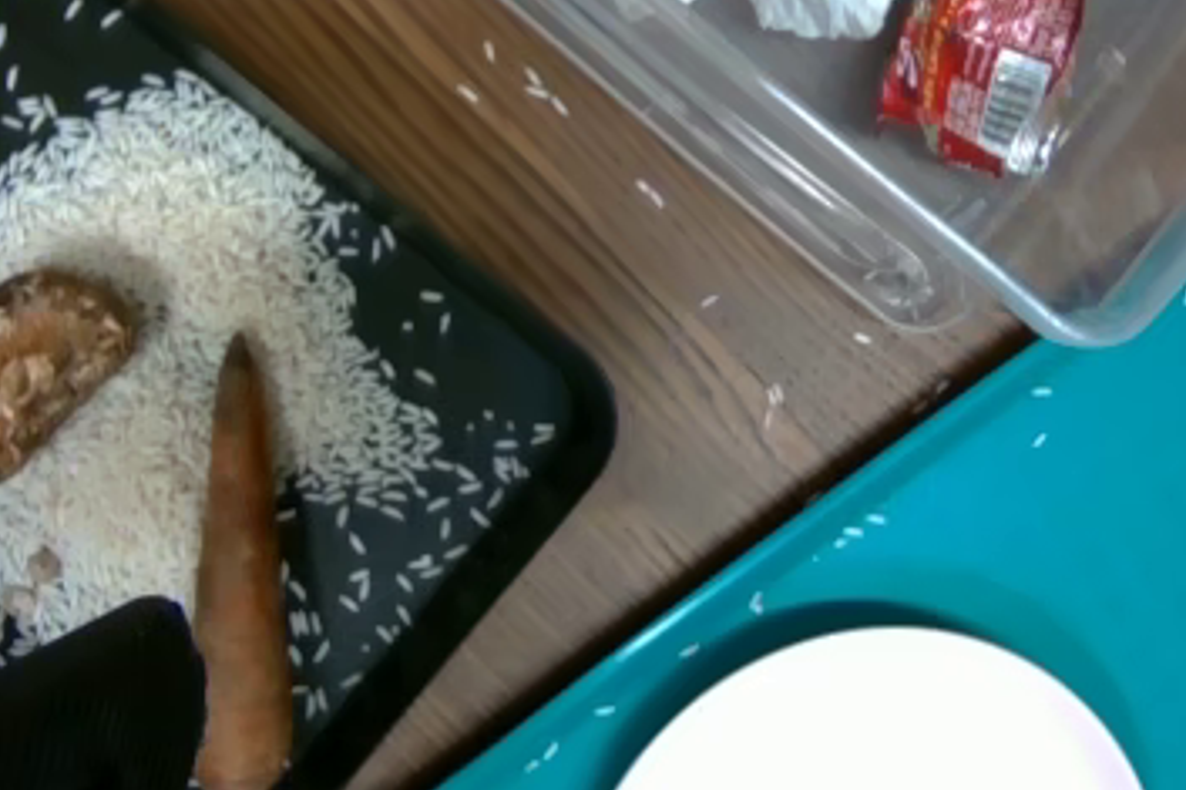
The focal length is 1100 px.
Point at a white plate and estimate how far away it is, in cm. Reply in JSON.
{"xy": [898, 758], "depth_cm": 34.0}
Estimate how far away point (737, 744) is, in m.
0.328
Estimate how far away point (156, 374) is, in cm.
30.7
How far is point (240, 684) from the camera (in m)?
0.289
